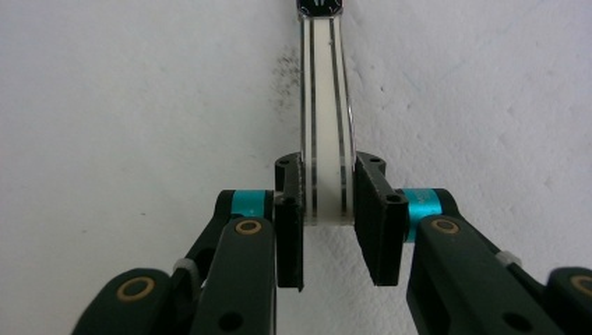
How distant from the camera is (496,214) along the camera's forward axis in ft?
0.391

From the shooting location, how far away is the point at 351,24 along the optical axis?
0.128m

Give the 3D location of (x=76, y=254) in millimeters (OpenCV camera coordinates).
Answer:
(-102, 41, 140)

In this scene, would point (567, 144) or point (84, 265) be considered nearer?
point (567, 144)

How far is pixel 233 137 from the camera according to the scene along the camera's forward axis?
0.133m

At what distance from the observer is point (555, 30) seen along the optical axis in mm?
119

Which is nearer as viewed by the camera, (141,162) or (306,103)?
(306,103)

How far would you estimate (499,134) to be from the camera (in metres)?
0.120

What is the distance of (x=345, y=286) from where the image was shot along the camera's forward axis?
125 mm

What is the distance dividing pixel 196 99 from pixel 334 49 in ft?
0.220

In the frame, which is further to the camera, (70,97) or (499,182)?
(70,97)

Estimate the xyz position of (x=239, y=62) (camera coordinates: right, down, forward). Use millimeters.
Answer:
(-25, -46, 134)

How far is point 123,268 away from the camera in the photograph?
0.137 m

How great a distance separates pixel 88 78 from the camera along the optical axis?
0.142 meters

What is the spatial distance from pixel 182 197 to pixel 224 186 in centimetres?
2.0

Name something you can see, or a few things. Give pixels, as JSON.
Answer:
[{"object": "strap", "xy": [326, 140]}, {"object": "dark dial", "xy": [320, 4]}]

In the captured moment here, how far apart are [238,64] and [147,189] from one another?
69 mm

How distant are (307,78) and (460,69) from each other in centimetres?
6.7
